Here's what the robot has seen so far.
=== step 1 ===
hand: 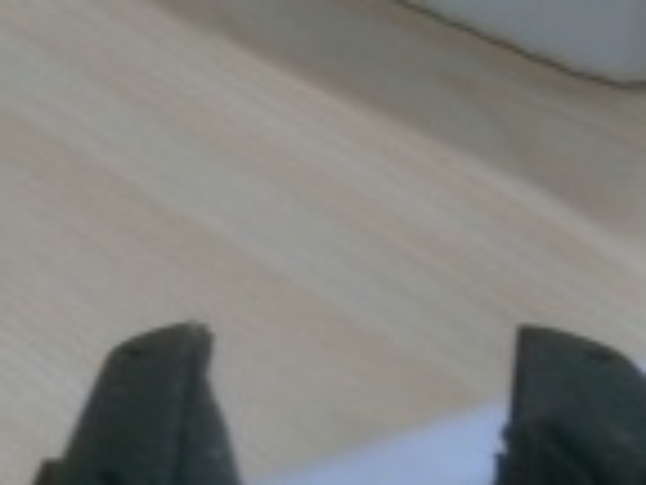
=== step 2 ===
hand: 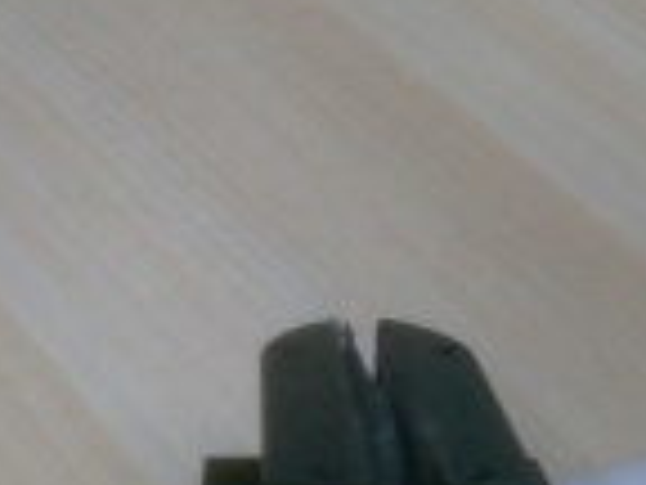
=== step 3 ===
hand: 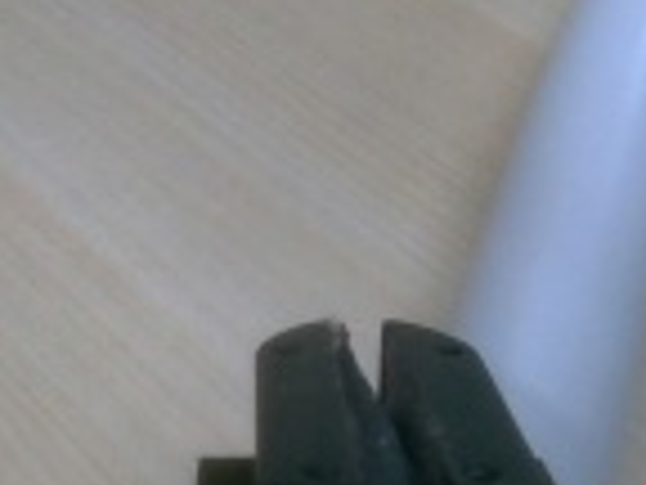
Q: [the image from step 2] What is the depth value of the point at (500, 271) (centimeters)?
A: It's roughly 15.3 cm from the lens.
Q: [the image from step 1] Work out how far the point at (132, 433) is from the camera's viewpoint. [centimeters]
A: Around 7.8 cm.
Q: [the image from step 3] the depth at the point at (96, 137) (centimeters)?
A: Depth: 16.8 cm.
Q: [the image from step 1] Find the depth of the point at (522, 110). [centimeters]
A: The depth is 22.6 cm.
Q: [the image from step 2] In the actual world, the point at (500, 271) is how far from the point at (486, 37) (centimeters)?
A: approx 5.0 cm
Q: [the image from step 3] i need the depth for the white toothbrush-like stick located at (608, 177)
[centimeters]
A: 15.3 cm or so.
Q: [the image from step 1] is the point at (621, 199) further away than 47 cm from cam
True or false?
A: false
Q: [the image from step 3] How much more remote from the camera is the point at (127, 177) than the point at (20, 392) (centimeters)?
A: It's 2.2 cm farther away.
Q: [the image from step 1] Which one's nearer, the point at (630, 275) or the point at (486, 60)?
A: Pretty sure it's the point at (630, 275).
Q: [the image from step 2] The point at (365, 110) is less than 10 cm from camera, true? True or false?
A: false
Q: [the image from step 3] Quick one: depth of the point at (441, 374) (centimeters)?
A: 9.3 cm from the camera.
